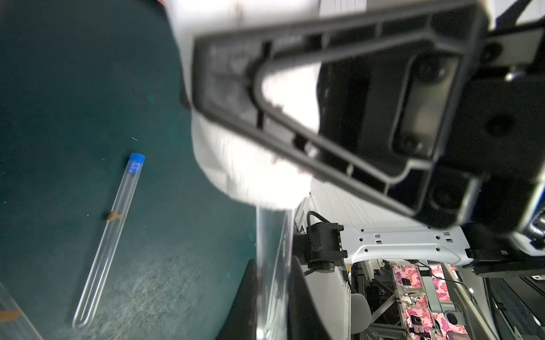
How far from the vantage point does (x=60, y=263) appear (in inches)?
6.46

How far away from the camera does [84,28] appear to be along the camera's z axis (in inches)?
8.79

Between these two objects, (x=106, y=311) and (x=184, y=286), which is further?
(x=184, y=286)

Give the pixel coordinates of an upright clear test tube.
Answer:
(272, 280)

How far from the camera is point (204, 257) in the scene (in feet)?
0.920

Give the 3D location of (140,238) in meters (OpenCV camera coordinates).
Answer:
(-0.148, 0.079, 0.218)

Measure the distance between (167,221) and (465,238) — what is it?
1.547 ft

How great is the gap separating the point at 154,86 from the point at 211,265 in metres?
0.262

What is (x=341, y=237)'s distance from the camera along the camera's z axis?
0.385m

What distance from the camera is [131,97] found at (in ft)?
0.821

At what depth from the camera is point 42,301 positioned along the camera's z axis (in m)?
0.151

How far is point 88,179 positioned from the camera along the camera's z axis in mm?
194

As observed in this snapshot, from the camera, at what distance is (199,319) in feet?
0.827

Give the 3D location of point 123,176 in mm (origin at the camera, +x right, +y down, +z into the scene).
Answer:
(-168, 13, 219)

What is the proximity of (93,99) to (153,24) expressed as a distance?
0.571ft

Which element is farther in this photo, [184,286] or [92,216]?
[184,286]

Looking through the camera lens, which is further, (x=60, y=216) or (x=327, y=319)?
(x=327, y=319)

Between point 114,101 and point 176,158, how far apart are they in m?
0.096
